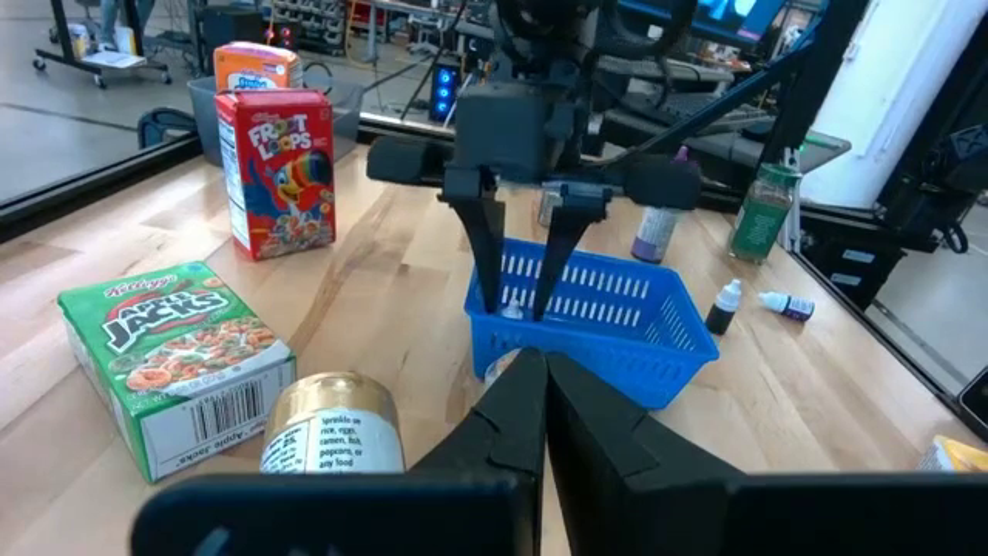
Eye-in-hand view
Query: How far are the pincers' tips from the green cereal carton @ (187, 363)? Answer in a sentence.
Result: Distance from the claw tips to the green cereal carton is estimated at 22.4 cm.
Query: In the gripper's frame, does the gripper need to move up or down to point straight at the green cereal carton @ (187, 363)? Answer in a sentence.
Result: In the gripper's frame, the vertical direction toward the green cereal carton @ (187, 363) is down.
